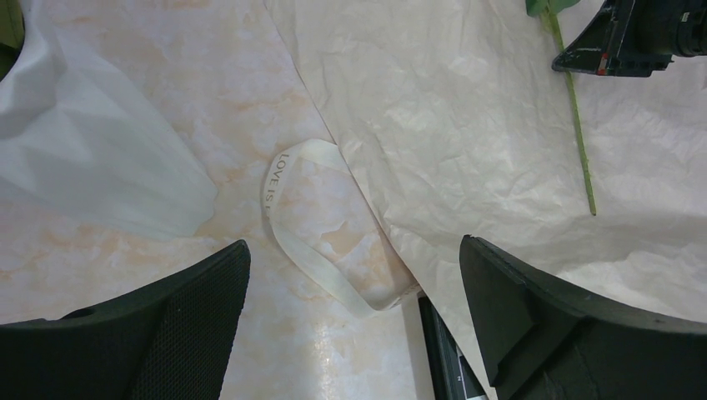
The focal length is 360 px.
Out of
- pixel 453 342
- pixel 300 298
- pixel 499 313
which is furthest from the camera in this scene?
pixel 300 298

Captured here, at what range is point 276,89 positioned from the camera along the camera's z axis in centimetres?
37.8

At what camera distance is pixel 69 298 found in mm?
307

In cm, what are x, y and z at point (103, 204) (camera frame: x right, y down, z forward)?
(-13.4, 0.2, 18.7)

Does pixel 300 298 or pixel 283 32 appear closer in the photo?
pixel 300 298

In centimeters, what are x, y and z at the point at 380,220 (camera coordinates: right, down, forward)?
(2.1, 2.1, 36.4)

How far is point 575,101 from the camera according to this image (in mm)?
434

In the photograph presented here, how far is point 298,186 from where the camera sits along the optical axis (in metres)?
0.360

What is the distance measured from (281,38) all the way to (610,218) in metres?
0.422

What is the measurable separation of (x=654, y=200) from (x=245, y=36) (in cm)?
50.7

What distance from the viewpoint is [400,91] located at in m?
0.399

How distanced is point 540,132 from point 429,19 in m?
0.186

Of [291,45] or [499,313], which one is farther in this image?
[291,45]

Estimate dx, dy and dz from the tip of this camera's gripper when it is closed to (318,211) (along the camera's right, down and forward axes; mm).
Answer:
(-41, -8, 209)

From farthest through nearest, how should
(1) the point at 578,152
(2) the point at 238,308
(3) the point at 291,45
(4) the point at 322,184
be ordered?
(1) the point at 578,152
(3) the point at 291,45
(4) the point at 322,184
(2) the point at 238,308

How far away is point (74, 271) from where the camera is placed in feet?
1.024

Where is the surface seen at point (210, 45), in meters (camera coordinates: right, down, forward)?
(-0.157, -0.163, 0.377)

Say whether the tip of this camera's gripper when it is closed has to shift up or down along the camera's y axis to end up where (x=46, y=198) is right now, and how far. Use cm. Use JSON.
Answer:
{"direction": "up", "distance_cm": 2.0}

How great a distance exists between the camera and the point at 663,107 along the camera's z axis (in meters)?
0.446

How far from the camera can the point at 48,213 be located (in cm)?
31.8

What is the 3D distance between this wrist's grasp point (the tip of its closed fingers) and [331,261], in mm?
207

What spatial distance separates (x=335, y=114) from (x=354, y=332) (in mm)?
221

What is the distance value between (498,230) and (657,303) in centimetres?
16.3

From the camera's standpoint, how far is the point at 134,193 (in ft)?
0.651

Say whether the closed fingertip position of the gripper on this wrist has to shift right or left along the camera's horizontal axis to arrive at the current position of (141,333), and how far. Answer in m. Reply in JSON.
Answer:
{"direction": "left", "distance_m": 0.045}

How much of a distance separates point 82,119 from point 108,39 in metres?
0.293
